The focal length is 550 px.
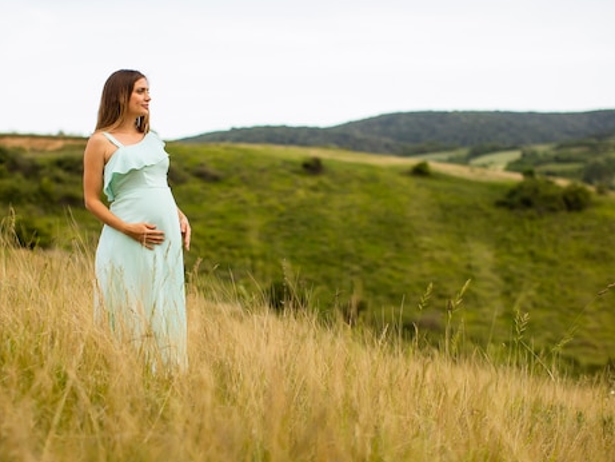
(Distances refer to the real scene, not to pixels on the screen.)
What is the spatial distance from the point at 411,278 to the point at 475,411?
45958mm

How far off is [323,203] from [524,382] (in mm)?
55664

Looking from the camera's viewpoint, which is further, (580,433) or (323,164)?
(323,164)

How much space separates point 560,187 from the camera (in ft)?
200

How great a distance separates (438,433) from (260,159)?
6565 centimetres

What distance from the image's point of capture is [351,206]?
59.2 meters

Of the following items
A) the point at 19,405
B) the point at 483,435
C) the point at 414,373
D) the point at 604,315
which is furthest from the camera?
the point at 604,315

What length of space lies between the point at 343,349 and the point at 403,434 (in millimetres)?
1022

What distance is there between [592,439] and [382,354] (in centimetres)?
118

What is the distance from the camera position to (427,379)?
3056 millimetres

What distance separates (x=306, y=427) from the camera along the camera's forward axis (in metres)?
2.02

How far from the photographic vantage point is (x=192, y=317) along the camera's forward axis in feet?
12.7

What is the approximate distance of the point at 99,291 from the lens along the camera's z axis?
2.97 m

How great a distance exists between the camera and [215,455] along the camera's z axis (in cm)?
168

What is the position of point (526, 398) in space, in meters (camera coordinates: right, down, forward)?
(1.31, 1.01, 3.32)

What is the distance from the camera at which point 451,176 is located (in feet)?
222

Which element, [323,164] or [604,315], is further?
[323,164]

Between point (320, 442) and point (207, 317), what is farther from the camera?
point (207, 317)

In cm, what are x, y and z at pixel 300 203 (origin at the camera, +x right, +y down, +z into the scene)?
(-73, -291, 5824)

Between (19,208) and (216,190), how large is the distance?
2202cm

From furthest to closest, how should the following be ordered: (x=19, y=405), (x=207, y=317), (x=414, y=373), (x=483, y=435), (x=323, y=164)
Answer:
1. (x=323, y=164)
2. (x=207, y=317)
3. (x=414, y=373)
4. (x=483, y=435)
5. (x=19, y=405)

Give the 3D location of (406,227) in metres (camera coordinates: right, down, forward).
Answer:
(10.10, -0.33, 56.37)

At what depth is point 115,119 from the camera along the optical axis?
142 inches
